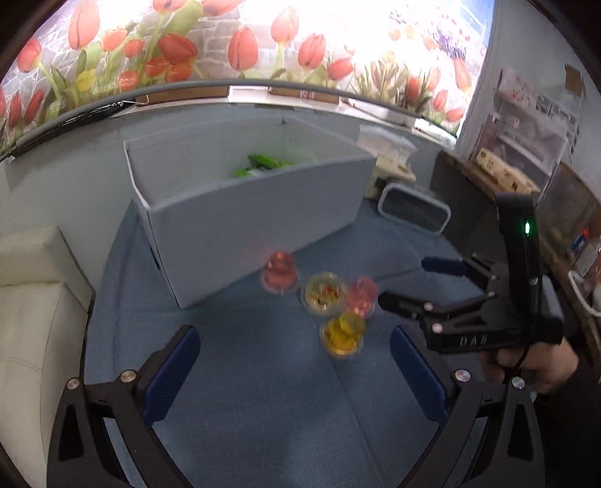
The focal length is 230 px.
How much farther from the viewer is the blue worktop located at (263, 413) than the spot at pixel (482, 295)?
2.1 cm.
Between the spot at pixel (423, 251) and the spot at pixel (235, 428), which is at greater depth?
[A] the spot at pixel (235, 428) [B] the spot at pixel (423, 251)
B
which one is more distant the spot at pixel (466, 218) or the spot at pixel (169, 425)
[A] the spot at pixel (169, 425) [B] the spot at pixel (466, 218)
B
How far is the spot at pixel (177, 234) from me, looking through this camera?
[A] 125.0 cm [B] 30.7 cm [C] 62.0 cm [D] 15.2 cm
D
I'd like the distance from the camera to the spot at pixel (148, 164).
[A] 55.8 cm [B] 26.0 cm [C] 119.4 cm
B
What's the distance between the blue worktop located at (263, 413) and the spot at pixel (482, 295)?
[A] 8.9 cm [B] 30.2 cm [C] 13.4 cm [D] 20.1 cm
D
